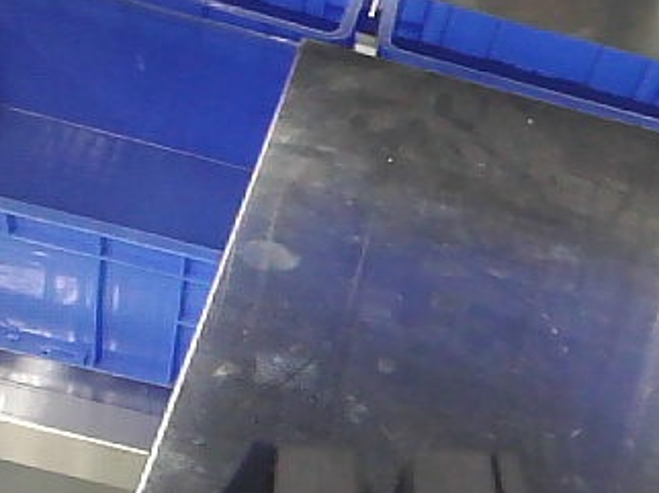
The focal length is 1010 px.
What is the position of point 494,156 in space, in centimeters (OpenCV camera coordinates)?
(8.0, -4.4, 49.7)

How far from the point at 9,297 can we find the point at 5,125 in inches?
12.48

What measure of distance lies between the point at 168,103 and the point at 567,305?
70.7 cm

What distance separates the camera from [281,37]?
100.7 centimetres

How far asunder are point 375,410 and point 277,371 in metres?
0.039

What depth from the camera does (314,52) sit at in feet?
1.761

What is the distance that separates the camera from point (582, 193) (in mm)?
488

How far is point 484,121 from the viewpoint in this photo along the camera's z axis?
518 millimetres

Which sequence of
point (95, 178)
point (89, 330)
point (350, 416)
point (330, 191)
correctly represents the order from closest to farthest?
point (350, 416) → point (330, 191) → point (89, 330) → point (95, 178)

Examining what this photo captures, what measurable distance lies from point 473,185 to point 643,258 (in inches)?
3.31

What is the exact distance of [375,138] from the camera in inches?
19.38

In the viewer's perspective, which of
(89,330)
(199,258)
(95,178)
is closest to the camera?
(199,258)

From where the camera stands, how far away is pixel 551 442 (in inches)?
14.55

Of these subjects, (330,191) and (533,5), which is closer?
(330,191)

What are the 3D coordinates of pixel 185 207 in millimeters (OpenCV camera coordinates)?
(-145, -39, 1034)

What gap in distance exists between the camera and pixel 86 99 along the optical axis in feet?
3.520

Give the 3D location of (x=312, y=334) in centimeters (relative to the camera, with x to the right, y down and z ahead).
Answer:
(-0.6, 3.4, 38.9)

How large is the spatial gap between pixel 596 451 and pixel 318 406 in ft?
0.342

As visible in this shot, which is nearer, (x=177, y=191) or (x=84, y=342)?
(x=84, y=342)

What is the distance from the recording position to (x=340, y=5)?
120.8 cm

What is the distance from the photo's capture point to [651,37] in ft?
1.622

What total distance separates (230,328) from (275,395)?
0.036 meters

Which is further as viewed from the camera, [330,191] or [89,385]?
[89,385]
